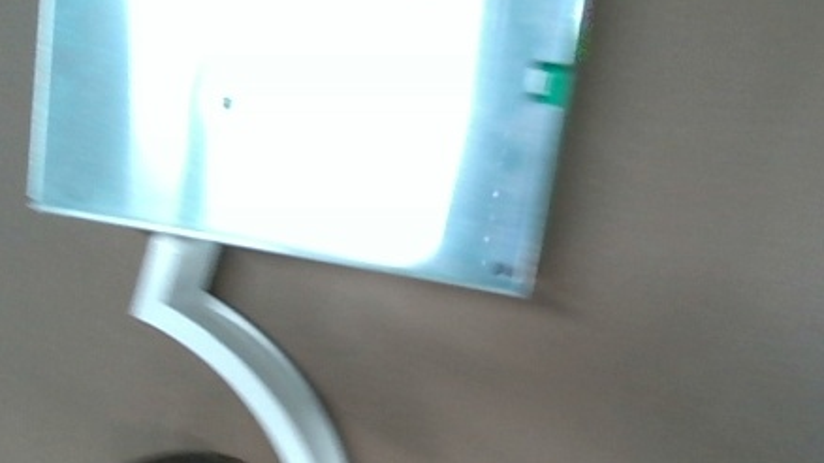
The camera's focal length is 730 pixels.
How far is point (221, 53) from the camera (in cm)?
17.3
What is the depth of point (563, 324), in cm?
20.8
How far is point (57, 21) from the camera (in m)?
0.178
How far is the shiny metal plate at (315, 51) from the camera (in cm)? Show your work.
Actual size ≈ 13.0 cm
Opposite edges: (38, 44), (571, 80)
Size in the image = sqrt((571 - 38)^2 + (80 - 44)^2) = 534 px
Depth = focal length * actual size / size in the image = 730 * 13.0 / 534 = 17.8 cm
